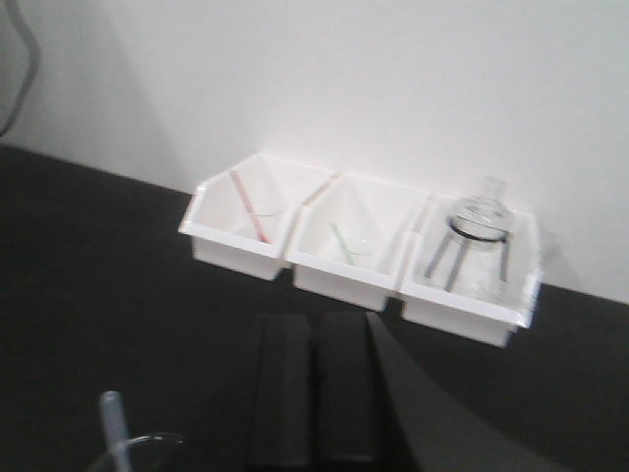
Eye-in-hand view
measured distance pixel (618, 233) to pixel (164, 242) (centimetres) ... 68.4
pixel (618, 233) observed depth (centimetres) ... 71.7
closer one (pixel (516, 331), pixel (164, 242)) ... pixel (516, 331)
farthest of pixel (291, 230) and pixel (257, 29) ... pixel (257, 29)
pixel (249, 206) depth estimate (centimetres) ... 76.0
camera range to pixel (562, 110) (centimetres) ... 67.7
